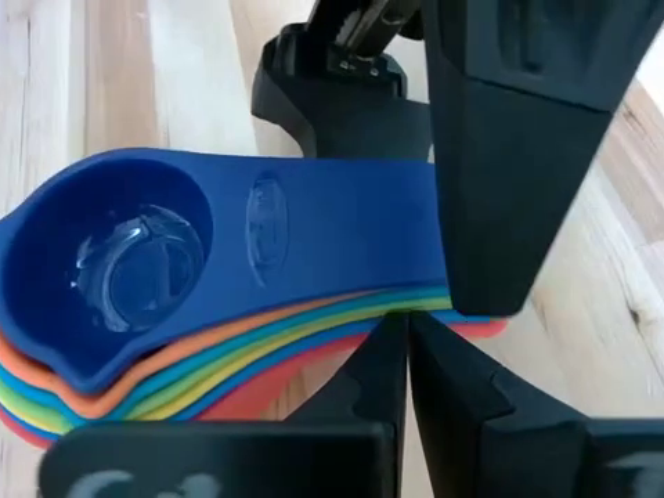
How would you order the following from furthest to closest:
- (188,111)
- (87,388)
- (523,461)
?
(188,111) → (87,388) → (523,461)

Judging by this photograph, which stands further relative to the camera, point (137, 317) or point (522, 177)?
point (137, 317)

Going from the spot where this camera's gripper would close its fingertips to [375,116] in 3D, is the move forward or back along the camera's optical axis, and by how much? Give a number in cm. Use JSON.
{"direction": "forward", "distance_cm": 4.9}

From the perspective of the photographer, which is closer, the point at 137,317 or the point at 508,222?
the point at 508,222

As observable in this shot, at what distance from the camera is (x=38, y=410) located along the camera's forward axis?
0.103 metres

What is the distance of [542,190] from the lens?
0.077 metres

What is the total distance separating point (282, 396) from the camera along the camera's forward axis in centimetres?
15.6

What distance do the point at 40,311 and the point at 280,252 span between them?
60 millimetres

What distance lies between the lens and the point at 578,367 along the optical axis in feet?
0.485

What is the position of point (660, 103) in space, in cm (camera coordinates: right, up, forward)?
(14.6, 6.5, 18.9)

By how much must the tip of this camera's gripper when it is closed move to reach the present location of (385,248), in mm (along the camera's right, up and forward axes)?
(-4, 20, 2)

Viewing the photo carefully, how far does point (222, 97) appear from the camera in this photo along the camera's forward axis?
8.62 inches

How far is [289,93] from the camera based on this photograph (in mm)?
149

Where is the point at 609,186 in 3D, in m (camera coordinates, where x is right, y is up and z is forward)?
(0.113, 0.026, 0.175)

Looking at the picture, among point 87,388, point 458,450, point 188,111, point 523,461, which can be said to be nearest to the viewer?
point 523,461

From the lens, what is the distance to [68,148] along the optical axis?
216mm

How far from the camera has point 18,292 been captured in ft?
0.366

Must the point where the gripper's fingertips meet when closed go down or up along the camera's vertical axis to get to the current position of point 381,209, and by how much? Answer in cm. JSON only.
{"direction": "up", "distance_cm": 3.0}

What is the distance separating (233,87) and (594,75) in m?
0.185

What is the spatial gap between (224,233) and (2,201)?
157 mm

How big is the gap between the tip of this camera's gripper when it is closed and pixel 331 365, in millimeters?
57

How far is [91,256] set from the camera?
12.7cm

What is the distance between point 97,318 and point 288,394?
0.067 meters

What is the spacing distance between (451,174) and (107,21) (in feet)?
0.821

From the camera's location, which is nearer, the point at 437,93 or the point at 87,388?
the point at 437,93

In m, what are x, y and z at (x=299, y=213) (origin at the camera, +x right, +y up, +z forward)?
(-0.008, 0.009, 0.112)

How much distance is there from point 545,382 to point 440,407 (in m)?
0.094
